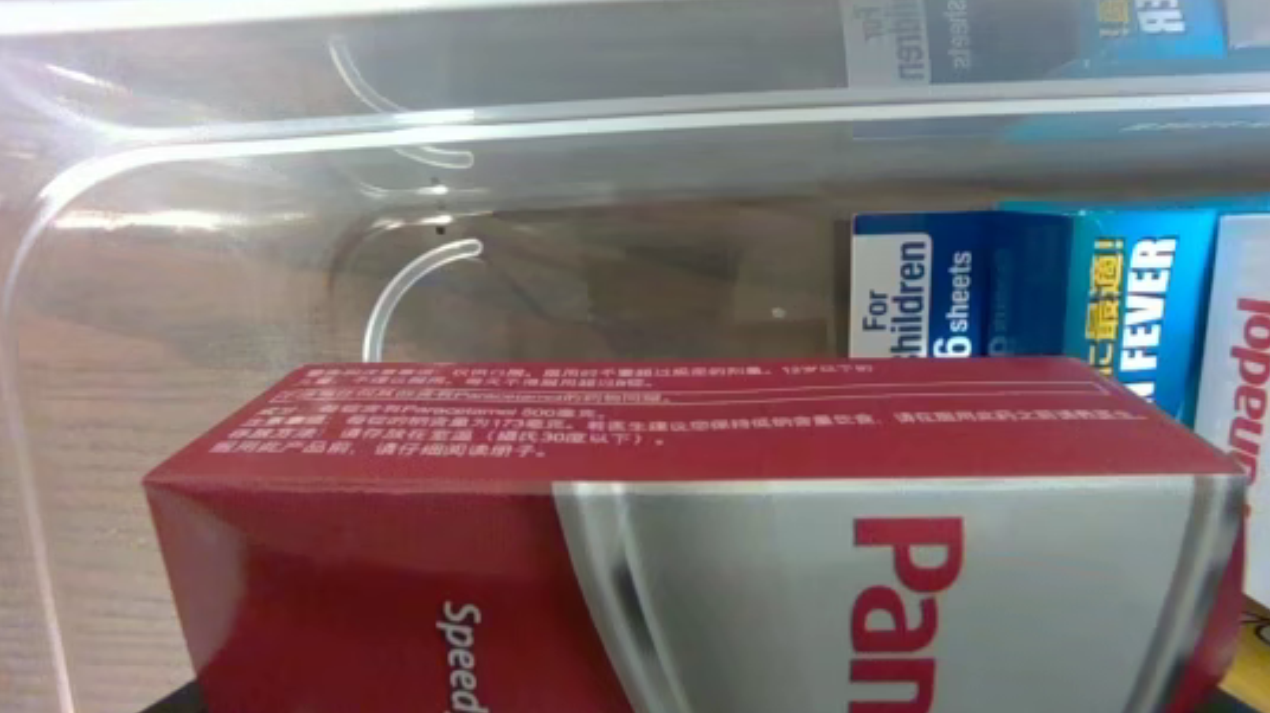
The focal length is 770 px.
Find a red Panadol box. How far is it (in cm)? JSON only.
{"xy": [576, 581], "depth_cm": 5.8}
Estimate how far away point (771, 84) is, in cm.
13.5
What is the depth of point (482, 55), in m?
0.133
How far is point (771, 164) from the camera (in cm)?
13.7
